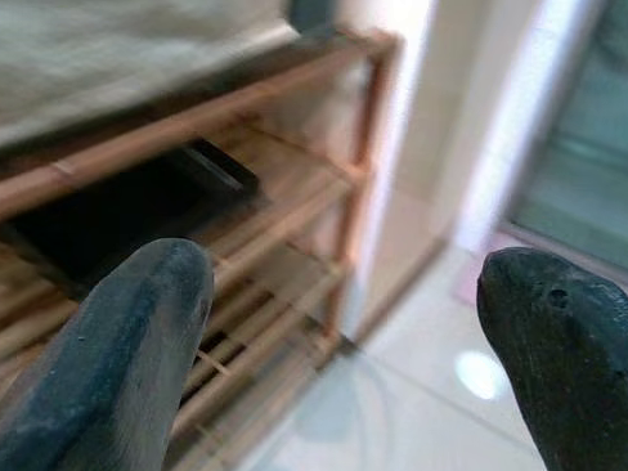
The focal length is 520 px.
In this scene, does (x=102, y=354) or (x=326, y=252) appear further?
(x=326, y=252)

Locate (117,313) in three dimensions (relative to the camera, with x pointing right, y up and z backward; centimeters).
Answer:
(-2.5, -1.0, -6.7)

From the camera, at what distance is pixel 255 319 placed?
2.471 ft

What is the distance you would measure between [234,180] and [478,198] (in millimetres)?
806

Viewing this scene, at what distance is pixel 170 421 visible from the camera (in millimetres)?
82

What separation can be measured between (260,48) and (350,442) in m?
0.687

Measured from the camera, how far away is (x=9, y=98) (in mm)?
293

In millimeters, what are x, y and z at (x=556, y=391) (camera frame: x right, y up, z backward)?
(35, -23, -76)

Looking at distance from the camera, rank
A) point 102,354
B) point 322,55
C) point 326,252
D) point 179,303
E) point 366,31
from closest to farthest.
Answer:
point 102,354 < point 179,303 < point 322,55 < point 366,31 < point 326,252

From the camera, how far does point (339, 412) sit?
932 millimetres

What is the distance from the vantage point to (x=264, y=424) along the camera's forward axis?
0.887 metres

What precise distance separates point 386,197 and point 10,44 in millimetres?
592

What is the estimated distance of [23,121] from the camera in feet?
1.004

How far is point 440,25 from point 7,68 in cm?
53.9

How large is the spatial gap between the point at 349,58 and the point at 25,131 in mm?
364

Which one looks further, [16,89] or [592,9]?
[592,9]

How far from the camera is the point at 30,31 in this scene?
289 mm

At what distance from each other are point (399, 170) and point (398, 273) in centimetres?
31.2

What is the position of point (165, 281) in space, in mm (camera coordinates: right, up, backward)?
(-22, -7, -77)

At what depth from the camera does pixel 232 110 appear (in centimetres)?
44.3

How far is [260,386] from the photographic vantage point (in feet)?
2.943

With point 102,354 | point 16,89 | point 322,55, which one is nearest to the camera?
point 102,354

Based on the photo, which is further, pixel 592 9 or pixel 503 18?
pixel 592 9
